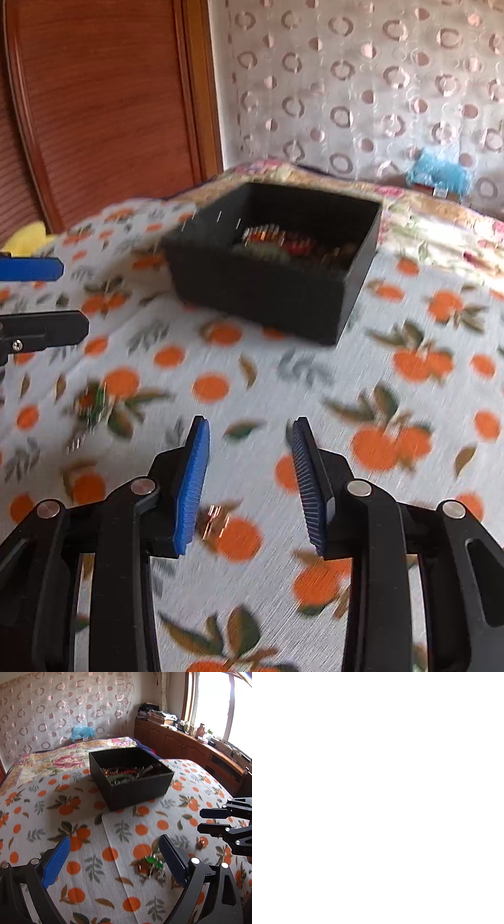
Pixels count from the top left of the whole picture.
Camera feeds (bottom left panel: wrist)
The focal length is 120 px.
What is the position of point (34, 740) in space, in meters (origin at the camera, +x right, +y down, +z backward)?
(-1.397, -0.943, -1.291)

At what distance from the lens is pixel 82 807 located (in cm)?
19.6

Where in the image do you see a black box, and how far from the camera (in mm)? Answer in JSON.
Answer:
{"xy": [140, 792], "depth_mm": 197}

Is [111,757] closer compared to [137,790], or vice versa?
[137,790]

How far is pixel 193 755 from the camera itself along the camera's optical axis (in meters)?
1.20

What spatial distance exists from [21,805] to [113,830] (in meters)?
0.20

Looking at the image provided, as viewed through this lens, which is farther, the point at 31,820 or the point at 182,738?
the point at 182,738

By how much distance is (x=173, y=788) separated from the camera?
26.6 centimetres

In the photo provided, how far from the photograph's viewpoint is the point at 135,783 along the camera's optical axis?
0.575 ft

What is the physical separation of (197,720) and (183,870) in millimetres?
2207

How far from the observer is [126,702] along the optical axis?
1.57 metres

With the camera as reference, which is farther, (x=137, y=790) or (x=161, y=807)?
(x=161, y=807)

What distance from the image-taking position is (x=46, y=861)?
6.2 cm

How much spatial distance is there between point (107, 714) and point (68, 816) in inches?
80.08

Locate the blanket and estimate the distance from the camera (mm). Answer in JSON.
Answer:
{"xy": [76, 865], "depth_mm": 125}

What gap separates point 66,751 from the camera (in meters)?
1.03

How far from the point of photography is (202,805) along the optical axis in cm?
24.0

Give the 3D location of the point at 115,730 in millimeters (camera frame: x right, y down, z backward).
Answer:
(-155, -1193, -1866)

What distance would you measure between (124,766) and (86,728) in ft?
5.96
